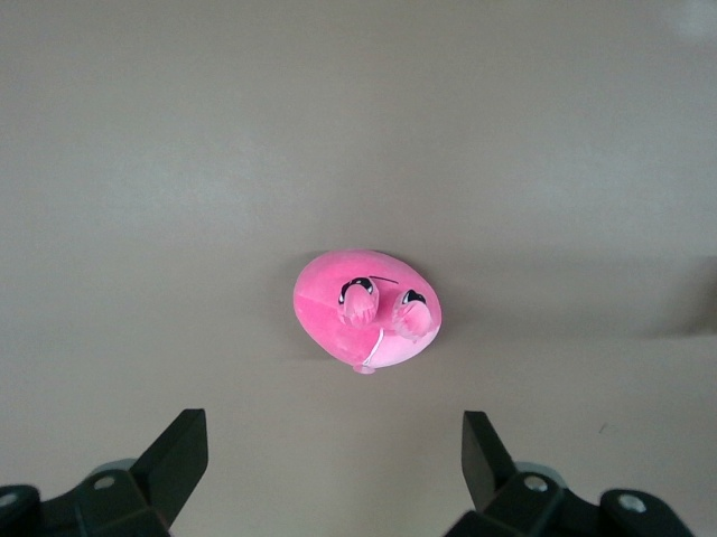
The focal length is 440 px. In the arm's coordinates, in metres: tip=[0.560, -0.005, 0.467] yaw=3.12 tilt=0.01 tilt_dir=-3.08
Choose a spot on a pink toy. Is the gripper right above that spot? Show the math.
Pink toy: at (364, 304)
Going straight down, the gripper lands at: (349, 307)
Gap right in the picture ≈ 0.017 m
Gap up in the picture ≈ 0.002 m
Picture right, in the arm's axes = (cos(yaw), sin(yaw)) = (cos(3.12), sin(3.12)) = (-1.000, 0.022)
Picture up, in the arm's axes = (-sin(yaw), cos(yaw)) = (-0.022, -1.000)
Move = gap right · picture right + gap up · picture up = 0.017 · (-1.000, 0.022) + 0.002 · (-0.022, -1.000) = (-0.017, -0.002) m
New position = tip + move = (0.560, -0.005) + (-0.017, -0.002) = (0.543, -0.007) m
Length of the move = √((-0.017)² + (-0.002)²) = 0.017 m
Lined up (within 0.02 m)? 0.017 < 0.02, so yes
